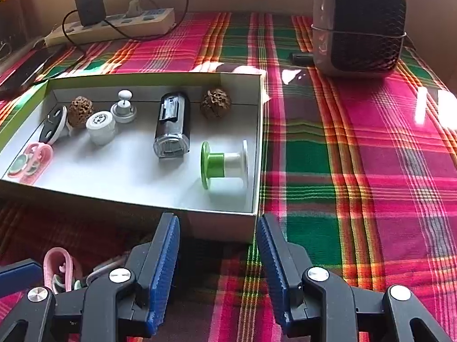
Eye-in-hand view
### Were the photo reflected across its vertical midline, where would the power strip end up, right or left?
right

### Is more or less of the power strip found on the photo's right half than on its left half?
less

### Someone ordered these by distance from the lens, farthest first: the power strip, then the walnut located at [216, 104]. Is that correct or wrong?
correct

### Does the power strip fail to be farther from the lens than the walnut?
no

